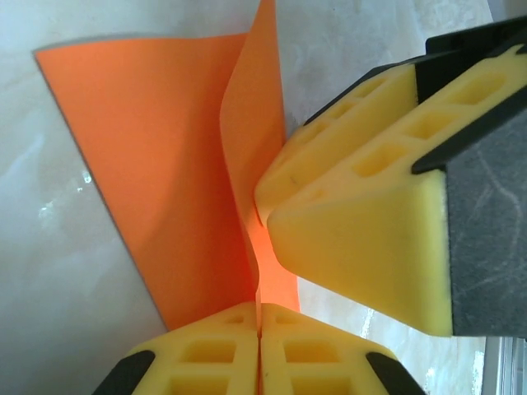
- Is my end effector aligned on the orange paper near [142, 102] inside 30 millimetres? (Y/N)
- N
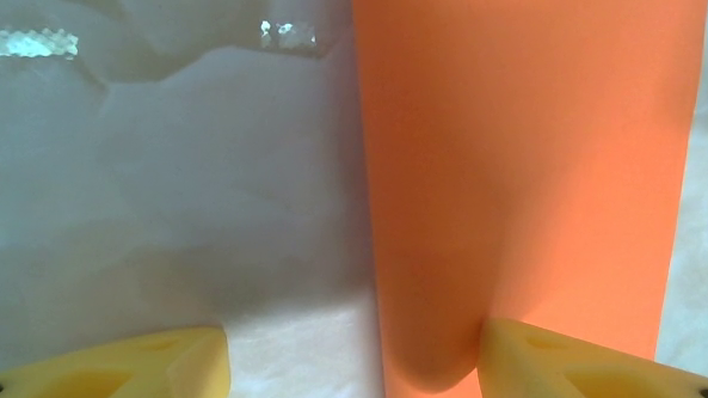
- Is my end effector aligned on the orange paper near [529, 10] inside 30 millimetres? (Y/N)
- N
